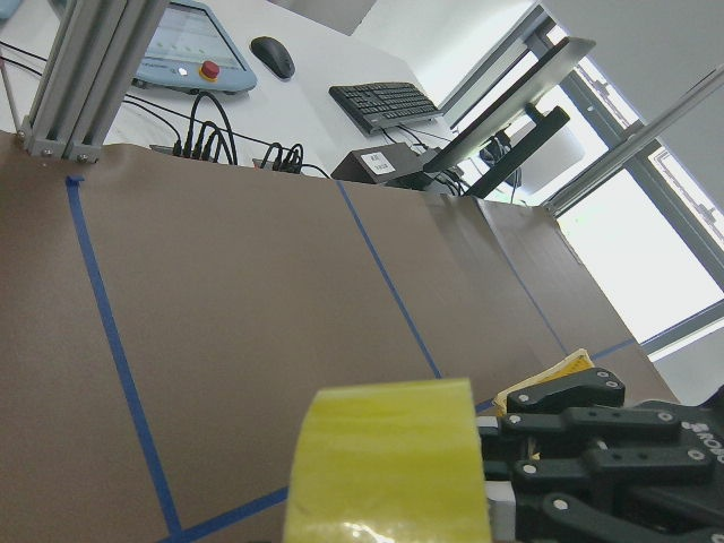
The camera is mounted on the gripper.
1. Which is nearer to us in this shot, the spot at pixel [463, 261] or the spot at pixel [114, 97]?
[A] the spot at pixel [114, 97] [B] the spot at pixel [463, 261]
A
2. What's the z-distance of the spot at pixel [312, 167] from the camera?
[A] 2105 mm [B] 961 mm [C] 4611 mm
B
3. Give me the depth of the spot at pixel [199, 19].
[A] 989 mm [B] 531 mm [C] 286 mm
A
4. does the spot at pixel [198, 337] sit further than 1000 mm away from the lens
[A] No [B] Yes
A
